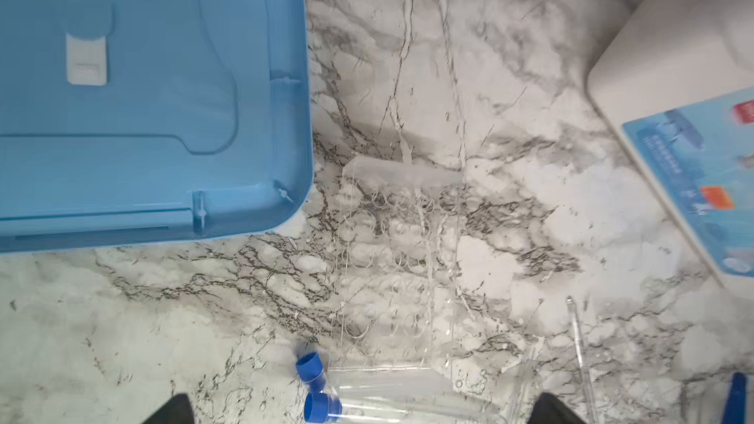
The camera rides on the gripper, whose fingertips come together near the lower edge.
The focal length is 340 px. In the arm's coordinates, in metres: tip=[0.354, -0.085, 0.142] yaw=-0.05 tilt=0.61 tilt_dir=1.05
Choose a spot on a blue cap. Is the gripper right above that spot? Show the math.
Blue cap: at (323, 405)
Spot straight below the gripper: (292, 318)
Gap right in the picture ≈ 0.014 m
Gap up in the picture ≈ -0.042 m
Picture right, in the arm's axes = (cos(yaw), sin(yaw)) = (cos(-0.05), sin(-0.05)) = (0.999, -0.050)
Picture up, in the arm's axes = (-sin(yaw), cos(yaw)) = (0.050, 0.999)
Move = gap right · picture right + gap up · picture up = 0.014 · (0.999, -0.050) + (-0.042) · (0.050, 0.999) = (0.012, -0.043) m
New position = tip + move = (0.354, -0.085) + (0.012, -0.043) = (0.366, -0.128) m
Length of the move = √(0.012² + (-0.043)²) = 0.045 m
Lined up (within 0.02 m)? 0.045 ≥ 0.02, so no
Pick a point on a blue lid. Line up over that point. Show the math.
Blue lid: at (81, 52)
Spot straight below the gripper: (292, 318)
Gap right in the picture ≈ -0.119 m
Gap up in the picture ≈ 0.147 m
Picture right, in the arm's axes = (cos(yaw), sin(yaw)) = (cos(-0.05), sin(-0.05)) = (0.999, -0.050)
Picture up, in the arm's axes = (-sin(yaw), cos(yaw)) = (0.050, 0.999)
Move = gap right · picture right + gap up · picture up = -0.119 · (0.999, -0.050) + 0.147 · (0.050, 0.999) = (-0.112, 0.153) m
New position = tip + move = (0.354, -0.085) + (-0.112, 0.153) = (0.242, 0.068) m
Length of the move = √((-0.112)² + 0.153²) = 0.190 m
Lined up to begin with (within 0.02 m)? 0.190 ≥ 0.02, so no
